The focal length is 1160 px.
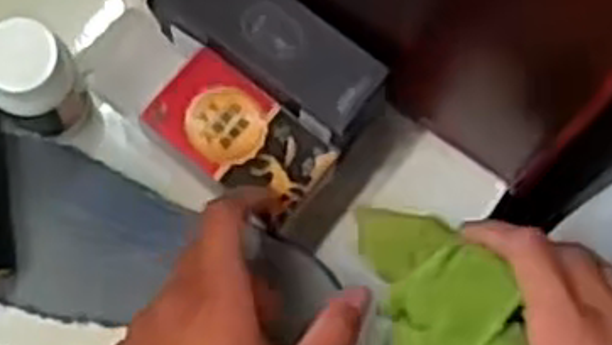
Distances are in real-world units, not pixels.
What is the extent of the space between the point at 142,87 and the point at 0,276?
12.7 centimetres

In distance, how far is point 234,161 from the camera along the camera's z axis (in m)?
0.586

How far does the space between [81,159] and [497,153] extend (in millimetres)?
227

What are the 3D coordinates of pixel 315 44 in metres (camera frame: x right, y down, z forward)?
(0.004, -0.062, 0.566)

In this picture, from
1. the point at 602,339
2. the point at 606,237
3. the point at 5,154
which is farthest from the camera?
the point at 5,154

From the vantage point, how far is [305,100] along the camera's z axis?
569mm

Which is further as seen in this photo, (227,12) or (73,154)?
(73,154)

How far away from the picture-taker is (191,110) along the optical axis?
591 mm

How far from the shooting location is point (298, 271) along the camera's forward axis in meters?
0.583

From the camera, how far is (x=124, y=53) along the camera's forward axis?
633mm

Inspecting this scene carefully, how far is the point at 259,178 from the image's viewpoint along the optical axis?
58.3 centimetres

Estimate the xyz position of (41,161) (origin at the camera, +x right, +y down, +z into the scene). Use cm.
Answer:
(-14.5, -0.6, 63.1)

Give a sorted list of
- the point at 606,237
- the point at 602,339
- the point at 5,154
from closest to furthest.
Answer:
the point at 602,339, the point at 606,237, the point at 5,154

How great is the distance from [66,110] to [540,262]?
0.871ft

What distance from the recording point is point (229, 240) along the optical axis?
522mm

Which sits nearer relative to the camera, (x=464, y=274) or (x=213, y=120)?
(x=464, y=274)

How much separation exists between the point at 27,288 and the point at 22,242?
0.082 ft

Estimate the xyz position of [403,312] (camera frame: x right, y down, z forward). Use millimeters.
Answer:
(45, 64, 543)

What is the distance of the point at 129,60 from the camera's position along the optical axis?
0.632m

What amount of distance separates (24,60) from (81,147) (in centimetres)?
8.2

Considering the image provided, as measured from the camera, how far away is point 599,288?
1.717ft

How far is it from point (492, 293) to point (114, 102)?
233 millimetres

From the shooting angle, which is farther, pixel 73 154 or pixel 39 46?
pixel 73 154
